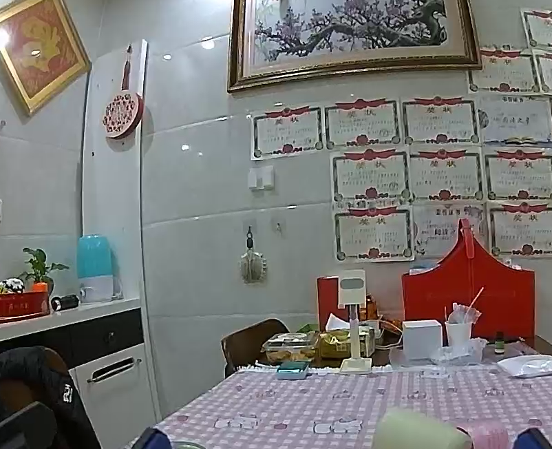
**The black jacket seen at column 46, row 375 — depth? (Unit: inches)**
The black jacket seen at column 46, row 375 sits about 41.2 inches away.

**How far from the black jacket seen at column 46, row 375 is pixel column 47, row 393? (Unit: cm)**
Somewhere around 5.1 centimeters.

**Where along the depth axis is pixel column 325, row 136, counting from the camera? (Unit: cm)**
That's 156.5 centimeters.

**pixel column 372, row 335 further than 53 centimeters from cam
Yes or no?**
Yes

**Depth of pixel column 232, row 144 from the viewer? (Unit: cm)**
168.5 centimeters.

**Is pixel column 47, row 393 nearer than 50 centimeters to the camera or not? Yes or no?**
No

